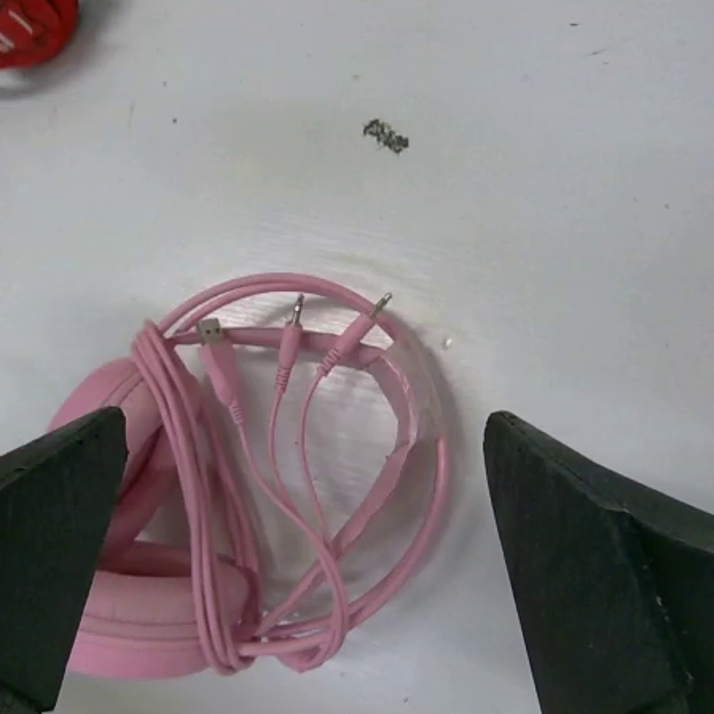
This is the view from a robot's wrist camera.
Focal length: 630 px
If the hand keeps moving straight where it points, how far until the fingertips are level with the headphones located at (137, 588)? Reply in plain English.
The remaining forward travel before the fingers are even with the headphones located at (137, 588) is 0.01 meters.
